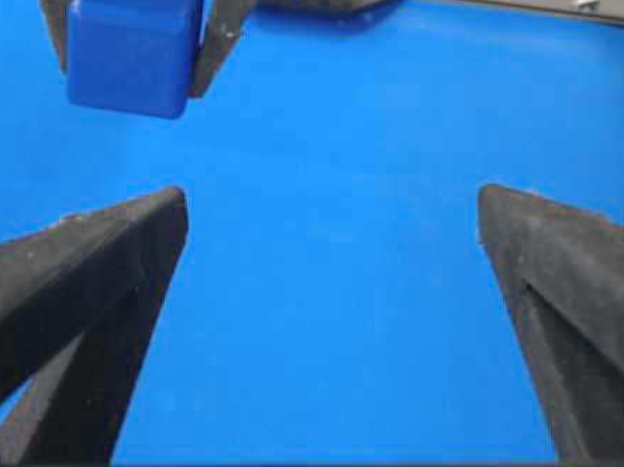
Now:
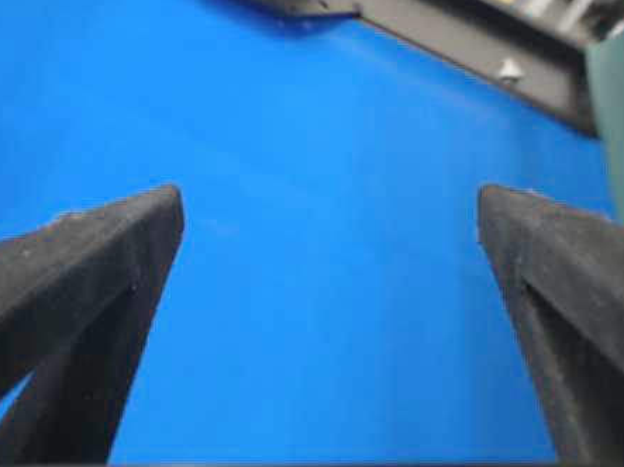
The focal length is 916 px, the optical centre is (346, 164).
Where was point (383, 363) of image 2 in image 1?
hidden
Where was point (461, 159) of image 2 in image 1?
[556, 100]
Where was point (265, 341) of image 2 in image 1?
[398, 332]
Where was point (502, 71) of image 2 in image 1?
[578, 0]
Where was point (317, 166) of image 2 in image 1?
[410, 149]
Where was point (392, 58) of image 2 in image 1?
[460, 22]
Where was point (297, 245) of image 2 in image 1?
[409, 231]
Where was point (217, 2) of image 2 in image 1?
[274, 21]
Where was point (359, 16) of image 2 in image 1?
out of view
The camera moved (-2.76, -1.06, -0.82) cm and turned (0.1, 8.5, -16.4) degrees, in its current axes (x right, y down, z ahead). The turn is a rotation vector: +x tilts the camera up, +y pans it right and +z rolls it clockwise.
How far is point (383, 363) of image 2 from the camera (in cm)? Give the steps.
Same point in image 1: hidden, so can't triangulate
Depth ≈ 53.7 cm
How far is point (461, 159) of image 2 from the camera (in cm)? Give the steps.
Same point in image 1: (556, 100)
Lens distortion: small
Corrected for the turn = (556, 100) rotated by (-0.1, -8.5, 16.4) degrees = (427, 144)
Shift in x = 427 − 461 = -34 px
Pixels from centre = 427 − 346 = 81 px
Depth = (focal length × move right − pixels from centre × move ahead) / shift = (916 × (-2.76) − 81 × (-0.82)) / (-34) = (-2528.16 − (-66.42)) / (-34) = -2461.74 / (-34) = 72.4 cm
